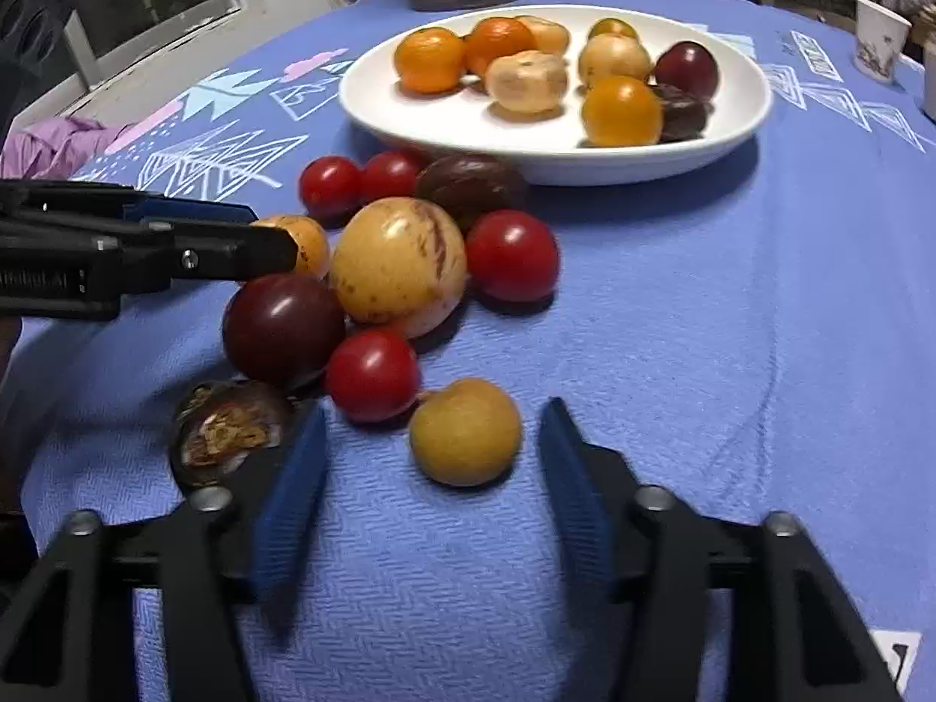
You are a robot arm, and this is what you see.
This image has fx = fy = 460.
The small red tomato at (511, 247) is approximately 3.0 cm in width.
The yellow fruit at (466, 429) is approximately 2.8 cm in width.
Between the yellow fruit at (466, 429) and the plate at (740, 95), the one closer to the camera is the yellow fruit.
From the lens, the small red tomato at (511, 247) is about 14.3 cm away.
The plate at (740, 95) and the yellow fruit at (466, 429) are 24.4 cm apart.
